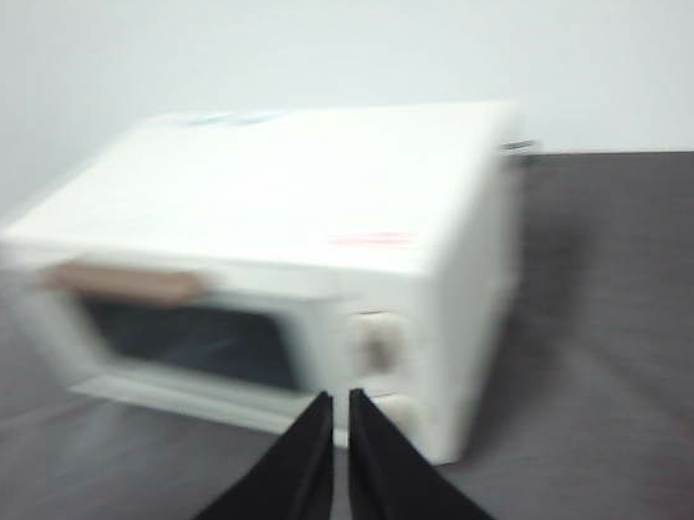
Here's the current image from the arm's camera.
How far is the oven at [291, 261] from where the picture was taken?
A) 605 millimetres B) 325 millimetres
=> B)
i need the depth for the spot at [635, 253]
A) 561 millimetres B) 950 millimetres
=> A)
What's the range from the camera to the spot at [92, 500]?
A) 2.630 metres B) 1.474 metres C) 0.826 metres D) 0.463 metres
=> D)
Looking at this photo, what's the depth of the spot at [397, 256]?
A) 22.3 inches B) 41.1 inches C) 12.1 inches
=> C)
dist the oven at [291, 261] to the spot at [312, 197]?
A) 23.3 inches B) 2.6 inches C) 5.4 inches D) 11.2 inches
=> B)
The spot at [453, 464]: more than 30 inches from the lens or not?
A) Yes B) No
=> B)
